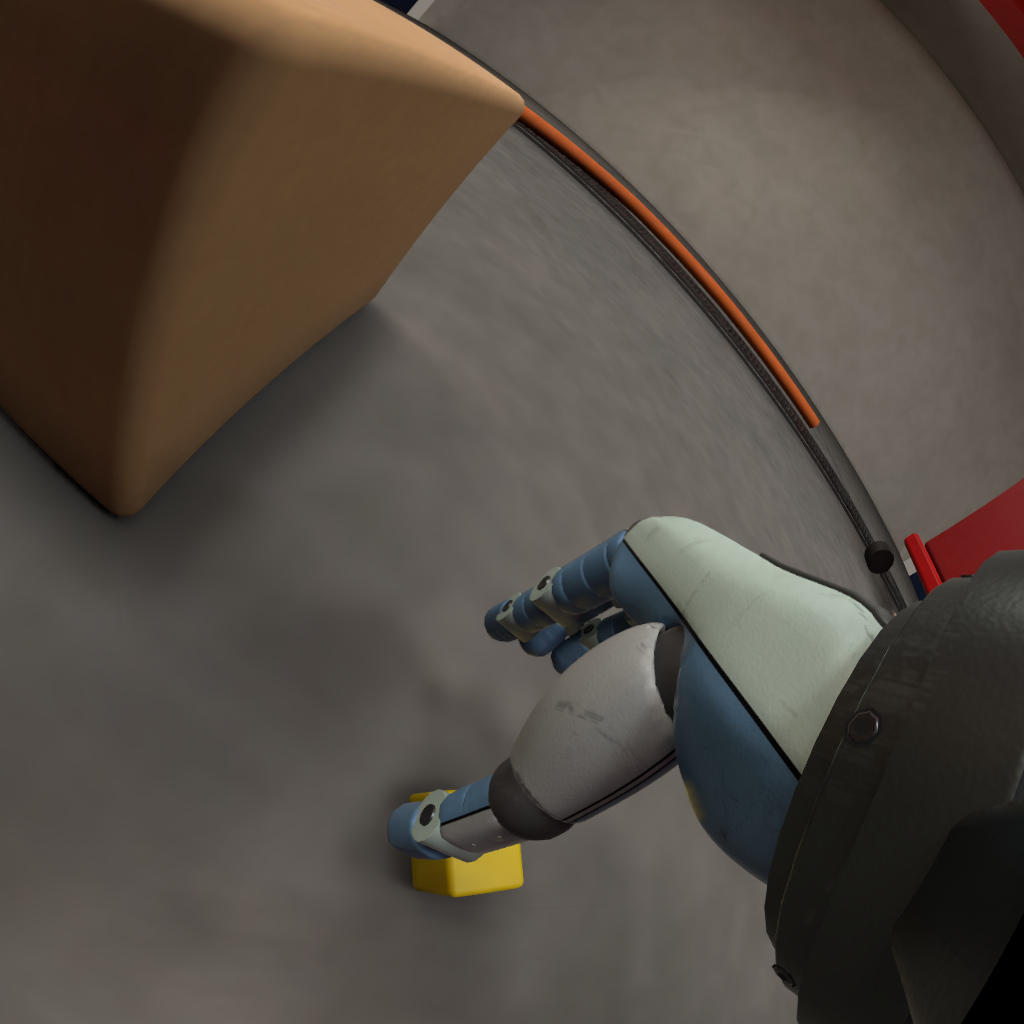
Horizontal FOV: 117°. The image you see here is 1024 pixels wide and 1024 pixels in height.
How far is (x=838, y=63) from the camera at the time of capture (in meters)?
3.40

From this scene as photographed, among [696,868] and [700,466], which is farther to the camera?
[700,466]

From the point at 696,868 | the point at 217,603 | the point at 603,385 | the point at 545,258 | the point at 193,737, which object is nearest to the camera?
the point at 193,737

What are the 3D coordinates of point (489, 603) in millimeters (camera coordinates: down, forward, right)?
(49, 267, -12)

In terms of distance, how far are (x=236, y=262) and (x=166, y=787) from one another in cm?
16.3

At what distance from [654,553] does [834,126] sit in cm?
719.0

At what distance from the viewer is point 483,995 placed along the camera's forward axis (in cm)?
14.2

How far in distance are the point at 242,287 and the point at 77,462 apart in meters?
0.09

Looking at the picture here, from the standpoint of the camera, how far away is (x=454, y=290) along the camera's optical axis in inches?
16.92

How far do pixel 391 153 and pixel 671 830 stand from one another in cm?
37.3

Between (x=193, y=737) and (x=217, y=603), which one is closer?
(x=193, y=737)

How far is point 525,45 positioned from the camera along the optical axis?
4.57 metres

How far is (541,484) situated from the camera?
0.36m

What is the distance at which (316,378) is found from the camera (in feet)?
0.87

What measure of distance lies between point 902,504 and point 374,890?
846.5cm

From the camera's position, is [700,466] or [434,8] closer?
[700,466]

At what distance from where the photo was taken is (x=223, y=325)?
0.413 ft

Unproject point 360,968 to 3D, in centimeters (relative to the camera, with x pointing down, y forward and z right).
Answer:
(16.7, 12.4, -5.6)

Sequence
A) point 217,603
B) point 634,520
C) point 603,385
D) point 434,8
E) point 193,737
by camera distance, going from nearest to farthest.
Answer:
point 193,737
point 217,603
point 634,520
point 603,385
point 434,8

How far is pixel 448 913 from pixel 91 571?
19.3 centimetres

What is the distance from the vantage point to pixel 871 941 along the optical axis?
21 millimetres

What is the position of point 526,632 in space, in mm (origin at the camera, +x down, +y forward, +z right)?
(39, 159, 5)

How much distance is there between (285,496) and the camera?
0.706 ft
